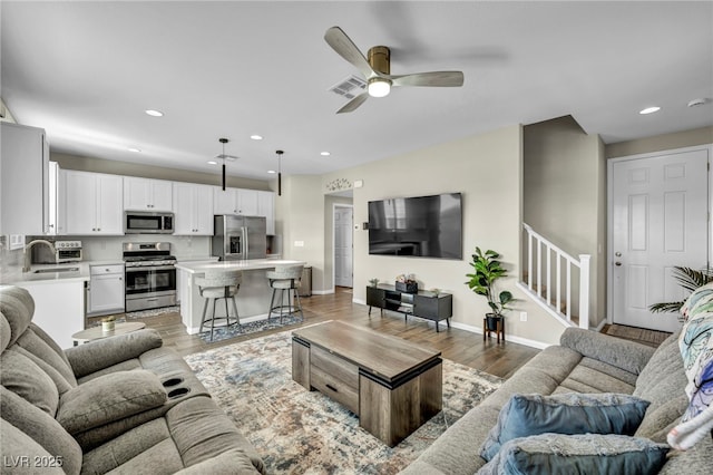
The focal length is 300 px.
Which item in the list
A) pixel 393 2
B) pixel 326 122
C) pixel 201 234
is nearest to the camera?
pixel 393 2

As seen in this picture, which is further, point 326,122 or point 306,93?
point 326,122

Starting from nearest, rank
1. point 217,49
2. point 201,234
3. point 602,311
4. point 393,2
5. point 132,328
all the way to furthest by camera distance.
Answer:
point 393,2 < point 217,49 < point 132,328 < point 602,311 < point 201,234

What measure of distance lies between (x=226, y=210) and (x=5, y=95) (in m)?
3.80

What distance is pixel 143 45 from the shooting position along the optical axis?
2.21 m

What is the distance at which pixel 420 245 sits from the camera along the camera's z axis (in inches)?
188

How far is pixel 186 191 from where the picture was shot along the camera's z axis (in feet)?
20.0

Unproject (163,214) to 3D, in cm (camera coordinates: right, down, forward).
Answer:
(-369, -44, 581)

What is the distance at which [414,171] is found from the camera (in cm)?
495

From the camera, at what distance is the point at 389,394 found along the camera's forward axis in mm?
1880

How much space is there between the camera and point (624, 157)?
4.32 m

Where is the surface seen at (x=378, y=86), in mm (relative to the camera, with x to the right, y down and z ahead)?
(160, -1112, 2242)

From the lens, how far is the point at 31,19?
1.95 m

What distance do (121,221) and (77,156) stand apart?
4.30 ft

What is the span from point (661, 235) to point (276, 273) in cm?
525

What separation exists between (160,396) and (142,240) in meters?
5.46

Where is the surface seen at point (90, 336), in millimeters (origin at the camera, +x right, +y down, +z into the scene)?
(-2222, 824, 2545)

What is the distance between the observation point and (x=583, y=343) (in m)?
2.25

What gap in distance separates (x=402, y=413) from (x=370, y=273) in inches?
148

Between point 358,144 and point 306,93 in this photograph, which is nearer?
point 306,93

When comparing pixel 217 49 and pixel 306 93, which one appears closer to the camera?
pixel 217 49

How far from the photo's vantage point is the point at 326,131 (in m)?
4.01

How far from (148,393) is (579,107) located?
14.3 ft
